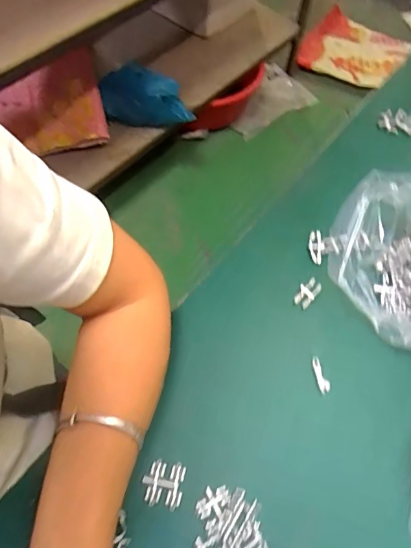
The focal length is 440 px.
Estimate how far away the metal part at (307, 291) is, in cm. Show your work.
Opposite edges: (314, 278), (294, 305)
True size ≈ 3.2 cm
Size in pixels = √((314 − 294)² + (305 − 278)²) = 34 px
Distance = focal length × true size ÷ size in pixels = 440 × 3.2 ÷ 34 = 41.4 cm
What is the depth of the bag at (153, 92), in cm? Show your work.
Opposite edges: (105, 114), (194, 114)
True size ≈ 23.5 cm
Size in pixels = 194 − 105 = 89 px
Distance = focal length × true size ÷ size in pixels = 440 × 23.5 ÷ 89 = 116.2 cm
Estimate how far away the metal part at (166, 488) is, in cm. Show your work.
Opposite edges: (173, 464), (173, 510)
True size ≈ 3.5 cm
Size in pixels = 510 − 464 = 46 px
Distance = focal length × true size ÷ size in pixels = 440 × 3.5 ÷ 46 = 33.5 cm
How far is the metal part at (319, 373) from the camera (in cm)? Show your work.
Opposite edges: (312, 357), (327, 393)
True size ≈ 3.4 cm
Size in pixels = √((327 − 312)² + (393 − 357)²) = 39 px
Distance = focal length × true size ÷ size in pixels = 440 × 3.4 ÷ 39 = 38.4 cm
